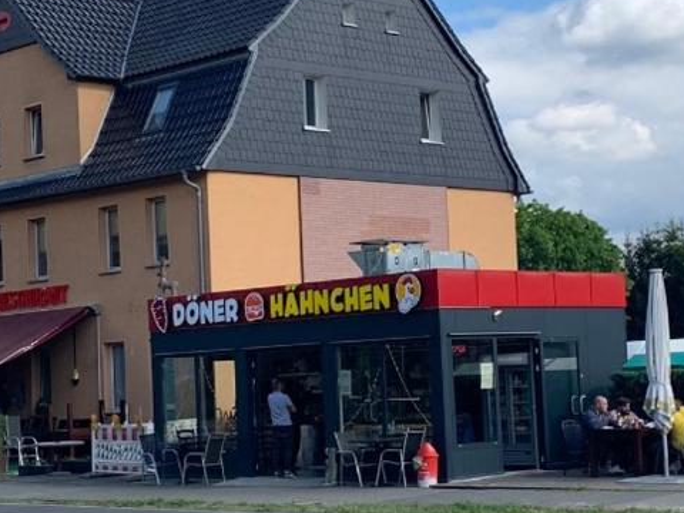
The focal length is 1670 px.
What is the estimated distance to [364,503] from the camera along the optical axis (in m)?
25.0

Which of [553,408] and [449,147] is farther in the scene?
[449,147]

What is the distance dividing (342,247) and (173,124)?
4954mm

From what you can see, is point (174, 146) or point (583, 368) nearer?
point (583, 368)

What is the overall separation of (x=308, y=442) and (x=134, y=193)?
32.2ft

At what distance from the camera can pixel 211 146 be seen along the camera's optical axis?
36.6 meters

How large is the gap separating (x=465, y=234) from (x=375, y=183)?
3.85 meters

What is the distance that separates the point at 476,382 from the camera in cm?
2961

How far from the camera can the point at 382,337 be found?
29.5 meters

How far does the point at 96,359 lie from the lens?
129 feet

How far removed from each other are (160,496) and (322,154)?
503 inches

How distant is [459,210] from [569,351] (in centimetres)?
1215

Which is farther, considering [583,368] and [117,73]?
[117,73]

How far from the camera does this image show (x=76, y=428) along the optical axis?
38.8 metres

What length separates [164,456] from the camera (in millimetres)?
32706

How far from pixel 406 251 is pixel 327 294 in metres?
4.36

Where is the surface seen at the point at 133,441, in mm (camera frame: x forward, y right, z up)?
(33531, -4190, -3702)

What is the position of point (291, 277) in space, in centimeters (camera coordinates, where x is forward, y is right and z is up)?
(3845, -117, -47)

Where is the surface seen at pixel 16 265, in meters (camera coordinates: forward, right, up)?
(42.05, -8.26, -0.24)

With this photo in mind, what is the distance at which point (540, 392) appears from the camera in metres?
30.7

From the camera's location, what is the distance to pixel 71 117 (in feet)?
132
